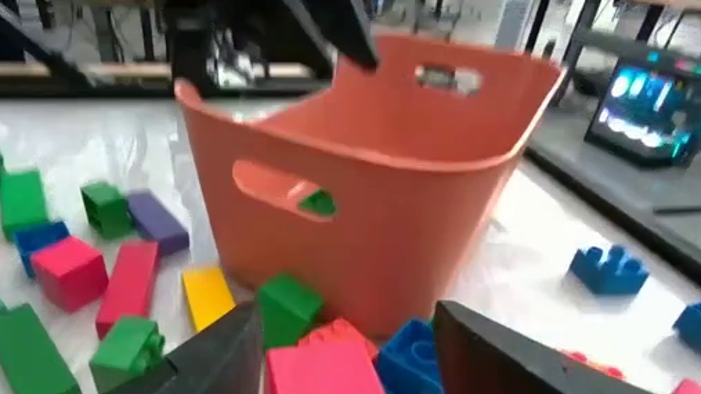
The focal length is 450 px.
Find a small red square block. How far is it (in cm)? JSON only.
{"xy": [69, 263], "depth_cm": 26.2}
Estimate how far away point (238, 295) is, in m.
0.29
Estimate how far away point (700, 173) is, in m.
2.79
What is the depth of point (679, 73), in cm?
265.4
